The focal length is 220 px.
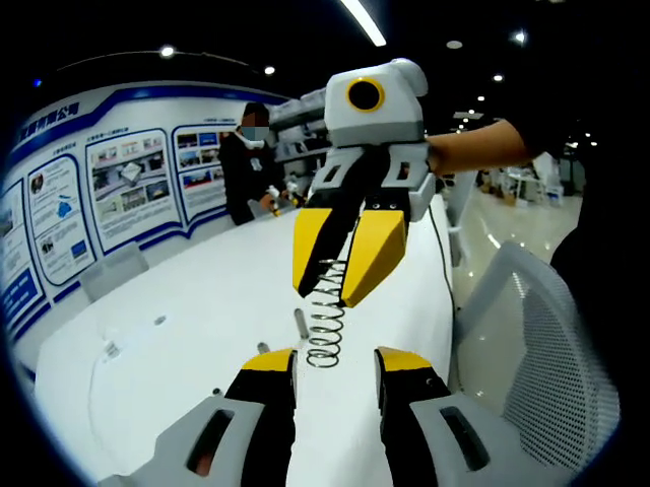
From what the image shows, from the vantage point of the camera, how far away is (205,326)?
0.378 metres

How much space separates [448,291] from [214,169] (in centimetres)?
259.7

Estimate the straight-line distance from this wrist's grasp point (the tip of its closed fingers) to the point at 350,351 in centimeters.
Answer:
20.6

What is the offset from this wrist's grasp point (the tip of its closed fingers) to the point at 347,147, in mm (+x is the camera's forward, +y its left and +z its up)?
(46, -10, 141)

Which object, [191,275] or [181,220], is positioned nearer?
[191,275]

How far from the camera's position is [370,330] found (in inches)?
13.08

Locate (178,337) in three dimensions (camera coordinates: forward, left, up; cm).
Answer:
(34.0, 32.2, -18.7)

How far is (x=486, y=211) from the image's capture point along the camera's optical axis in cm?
332.7

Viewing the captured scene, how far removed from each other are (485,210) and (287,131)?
3.920 m

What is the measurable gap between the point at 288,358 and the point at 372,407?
187mm

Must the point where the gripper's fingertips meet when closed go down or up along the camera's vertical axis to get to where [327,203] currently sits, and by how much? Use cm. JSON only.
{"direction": "up", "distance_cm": 8.4}

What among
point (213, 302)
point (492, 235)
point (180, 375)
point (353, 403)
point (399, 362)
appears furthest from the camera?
point (492, 235)

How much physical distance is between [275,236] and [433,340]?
78.8 centimetres

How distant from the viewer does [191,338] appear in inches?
13.39

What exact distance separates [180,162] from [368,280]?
2497mm

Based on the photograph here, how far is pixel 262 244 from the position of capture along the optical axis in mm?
859

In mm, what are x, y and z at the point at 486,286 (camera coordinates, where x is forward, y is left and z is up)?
(262, -238, -58)

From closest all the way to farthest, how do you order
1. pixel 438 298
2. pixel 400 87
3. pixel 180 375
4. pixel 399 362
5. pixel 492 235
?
pixel 399 362 → pixel 400 87 → pixel 180 375 → pixel 438 298 → pixel 492 235

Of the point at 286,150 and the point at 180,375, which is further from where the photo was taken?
the point at 286,150

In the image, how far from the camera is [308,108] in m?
2.169

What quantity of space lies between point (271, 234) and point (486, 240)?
260.9 cm

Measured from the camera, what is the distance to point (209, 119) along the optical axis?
1.937 metres

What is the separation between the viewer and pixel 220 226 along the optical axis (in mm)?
2333

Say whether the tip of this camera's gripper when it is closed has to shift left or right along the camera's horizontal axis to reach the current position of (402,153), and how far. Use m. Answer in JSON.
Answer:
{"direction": "right", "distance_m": 0.047}

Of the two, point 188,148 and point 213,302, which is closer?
point 213,302

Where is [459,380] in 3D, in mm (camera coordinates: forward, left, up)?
(226, -186, -192)

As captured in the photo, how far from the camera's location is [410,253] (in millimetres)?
583
